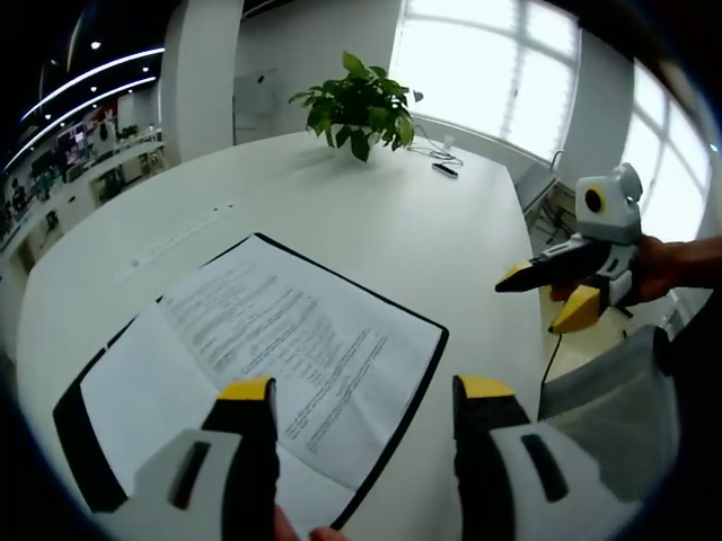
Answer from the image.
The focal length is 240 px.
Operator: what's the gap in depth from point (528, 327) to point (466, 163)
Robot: 31.0 in
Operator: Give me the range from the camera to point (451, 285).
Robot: 12.7 in
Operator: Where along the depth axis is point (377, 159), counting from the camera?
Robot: 31.6 in
